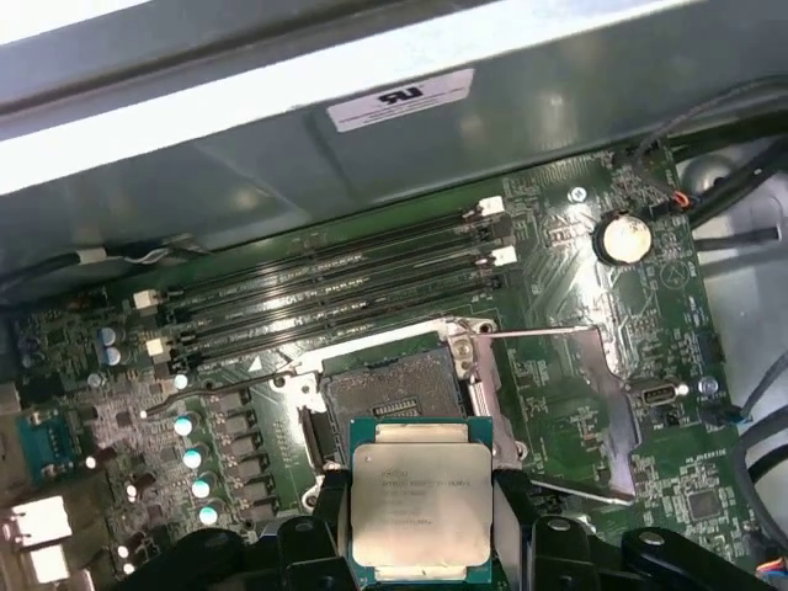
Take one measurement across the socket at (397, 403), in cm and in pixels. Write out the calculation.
Real size ≈ 5.7 cm
Edges: (332, 421), (458, 387)
Apparent size = √((458 - 332)² + (421 - 387)²) = 131 px
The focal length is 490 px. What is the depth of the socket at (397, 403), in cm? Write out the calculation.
Distance = focal length · real size / apparent size = 490 · 5.7 / 131 = 21.3 cm
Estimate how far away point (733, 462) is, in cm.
20.0
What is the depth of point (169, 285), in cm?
21.6
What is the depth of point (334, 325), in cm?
21.4
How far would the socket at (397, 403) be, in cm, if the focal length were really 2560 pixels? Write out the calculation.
Distance = focal length · real size / apparent size = 2560 · 5.7 / 131 = 111.4 cm
